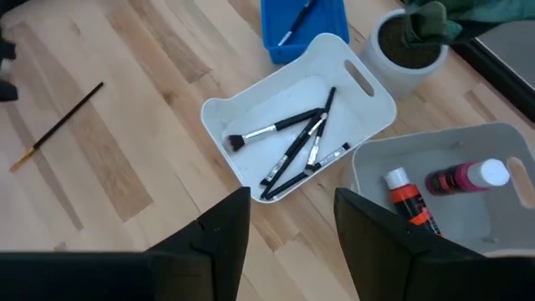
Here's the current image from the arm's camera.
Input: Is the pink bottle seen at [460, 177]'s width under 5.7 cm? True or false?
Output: True.
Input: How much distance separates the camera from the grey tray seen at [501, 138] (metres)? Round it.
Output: 0.31
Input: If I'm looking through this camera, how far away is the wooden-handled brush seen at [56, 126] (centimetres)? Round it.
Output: 38
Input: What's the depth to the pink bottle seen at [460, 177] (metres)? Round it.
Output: 0.29
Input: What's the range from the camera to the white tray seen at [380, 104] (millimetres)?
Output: 326
